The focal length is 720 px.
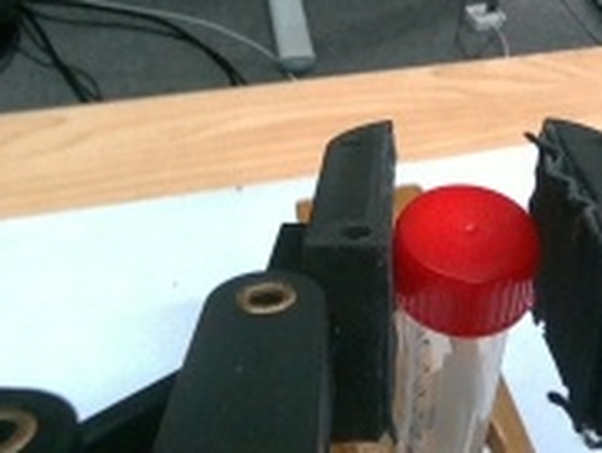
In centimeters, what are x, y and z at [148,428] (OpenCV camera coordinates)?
(-1.4, 1.8, 7.1)

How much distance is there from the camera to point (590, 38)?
4.795 ft

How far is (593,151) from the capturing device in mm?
89

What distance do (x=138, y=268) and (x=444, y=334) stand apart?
21.5 cm

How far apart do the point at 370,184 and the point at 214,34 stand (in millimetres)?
1495

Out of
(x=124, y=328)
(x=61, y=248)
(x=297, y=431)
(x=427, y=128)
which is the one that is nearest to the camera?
(x=297, y=431)

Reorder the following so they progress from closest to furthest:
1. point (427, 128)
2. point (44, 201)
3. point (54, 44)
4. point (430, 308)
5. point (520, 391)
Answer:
1. point (430, 308)
2. point (520, 391)
3. point (44, 201)
4. point (427, 128)
5. point (54, 44)

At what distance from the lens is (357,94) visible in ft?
1.288

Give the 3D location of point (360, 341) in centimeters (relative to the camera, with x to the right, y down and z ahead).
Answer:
(0.7, 1.2, 8.0)

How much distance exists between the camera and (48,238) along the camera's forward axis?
0.303 meters

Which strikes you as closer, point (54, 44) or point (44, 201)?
point (44, 201)

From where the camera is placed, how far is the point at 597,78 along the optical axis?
1.300 ft

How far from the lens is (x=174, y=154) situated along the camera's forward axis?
1.193 feet

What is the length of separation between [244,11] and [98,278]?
1.384 metres

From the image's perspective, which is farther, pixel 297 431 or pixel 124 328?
pixel 124 328

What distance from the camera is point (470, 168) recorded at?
32.1 centimetres

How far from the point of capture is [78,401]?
0.833ft

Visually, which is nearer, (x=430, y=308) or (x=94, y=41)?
(x=430, y=308)

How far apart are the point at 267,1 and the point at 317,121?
4.202 ft

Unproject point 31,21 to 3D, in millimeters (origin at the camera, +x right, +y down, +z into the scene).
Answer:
(-558, -433, 1567)

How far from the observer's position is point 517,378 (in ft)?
0.818

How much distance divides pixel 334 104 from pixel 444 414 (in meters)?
0.300

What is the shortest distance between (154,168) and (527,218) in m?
0.284
